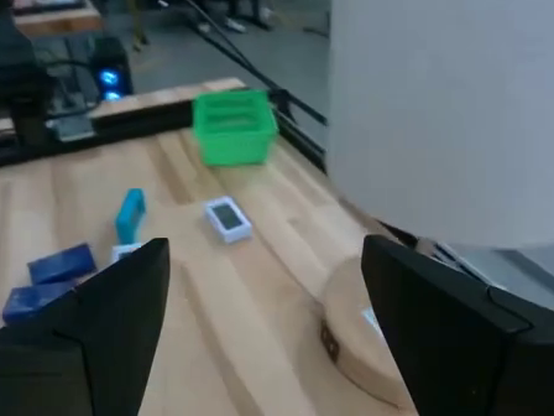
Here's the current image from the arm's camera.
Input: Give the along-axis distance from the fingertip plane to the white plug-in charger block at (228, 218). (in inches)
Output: ~13.0 in.
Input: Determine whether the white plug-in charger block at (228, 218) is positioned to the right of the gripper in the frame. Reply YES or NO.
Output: NO.
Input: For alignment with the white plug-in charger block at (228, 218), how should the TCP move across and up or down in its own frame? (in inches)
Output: Left: 0.8 in, down: 5.3 in.
